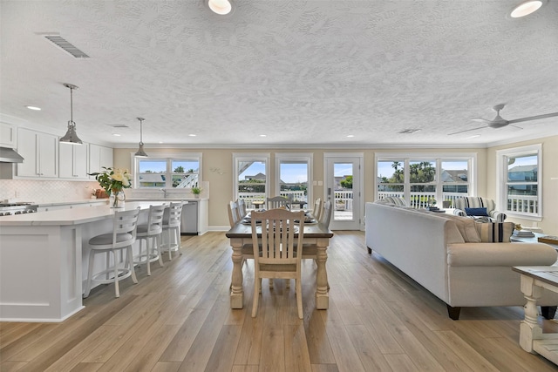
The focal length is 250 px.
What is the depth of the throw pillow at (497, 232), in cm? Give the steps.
Edges: (476, 228), (513, 228)
Real size ≈ 34.8 cm
Size in the image = 513 − 476 = 37 px
Depth = focal length × real size / size in the image = 250 × 34.8 / 37 = 235.1 cm
